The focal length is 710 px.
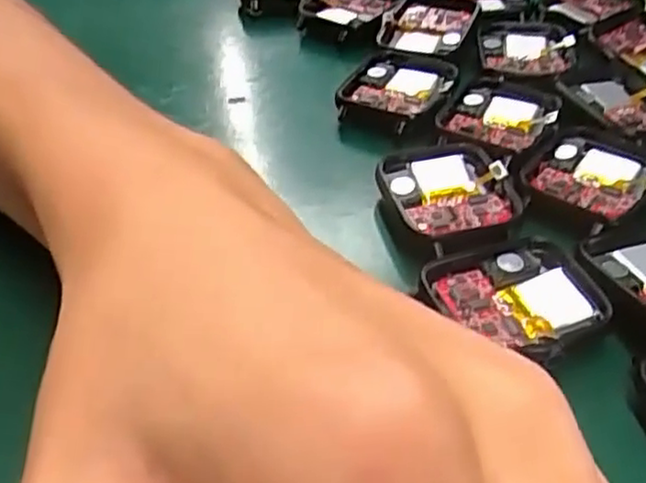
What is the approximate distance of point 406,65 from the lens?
277mm

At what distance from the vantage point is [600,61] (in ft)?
0.891

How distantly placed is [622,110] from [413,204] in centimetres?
9.4

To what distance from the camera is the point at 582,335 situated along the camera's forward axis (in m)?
0.179

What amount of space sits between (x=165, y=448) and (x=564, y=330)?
4.57 inches

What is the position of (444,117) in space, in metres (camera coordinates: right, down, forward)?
(0.042, -0.043, 0.248)

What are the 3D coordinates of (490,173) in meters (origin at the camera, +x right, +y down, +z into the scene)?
(0.052, -0.021, 0.220)

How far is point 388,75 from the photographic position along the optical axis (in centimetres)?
27.1

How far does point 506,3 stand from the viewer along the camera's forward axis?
316 mm

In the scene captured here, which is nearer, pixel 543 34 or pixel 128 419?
pixel 128 419

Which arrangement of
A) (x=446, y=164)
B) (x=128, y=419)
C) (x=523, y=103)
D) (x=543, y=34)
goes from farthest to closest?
(x=543, y=34), (x=523, y=103), (x=446, y=164), (x=128, y=419)

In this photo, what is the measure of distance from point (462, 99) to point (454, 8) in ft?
0.229

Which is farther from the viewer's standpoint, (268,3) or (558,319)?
(268,3)

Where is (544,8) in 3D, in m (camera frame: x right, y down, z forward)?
(0.097, -0.102, 0.312)

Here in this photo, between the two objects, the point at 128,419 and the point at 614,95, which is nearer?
the point at 128,419

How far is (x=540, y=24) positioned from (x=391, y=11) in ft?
0.207

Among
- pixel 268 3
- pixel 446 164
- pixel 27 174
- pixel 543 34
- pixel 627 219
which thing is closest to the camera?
pixel 27 174

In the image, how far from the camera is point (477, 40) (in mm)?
289

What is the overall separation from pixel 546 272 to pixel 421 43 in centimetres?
14.0

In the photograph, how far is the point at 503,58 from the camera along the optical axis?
28.4cm

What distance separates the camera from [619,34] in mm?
285

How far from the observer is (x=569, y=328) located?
18.0 cm

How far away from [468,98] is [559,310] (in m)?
0.100
